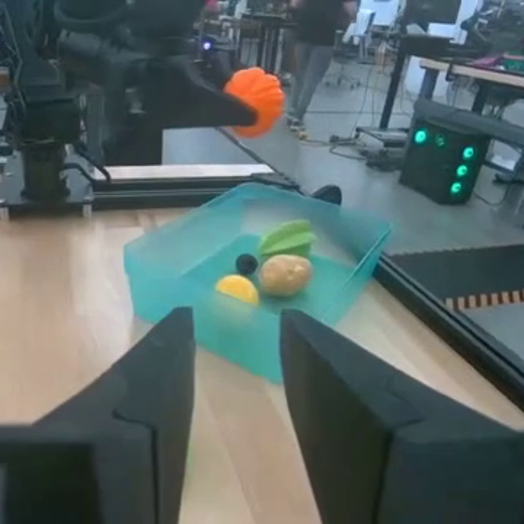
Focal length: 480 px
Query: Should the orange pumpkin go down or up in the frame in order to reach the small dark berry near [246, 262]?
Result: Down.
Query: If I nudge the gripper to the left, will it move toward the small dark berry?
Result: Nope.
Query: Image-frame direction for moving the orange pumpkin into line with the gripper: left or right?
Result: Left.
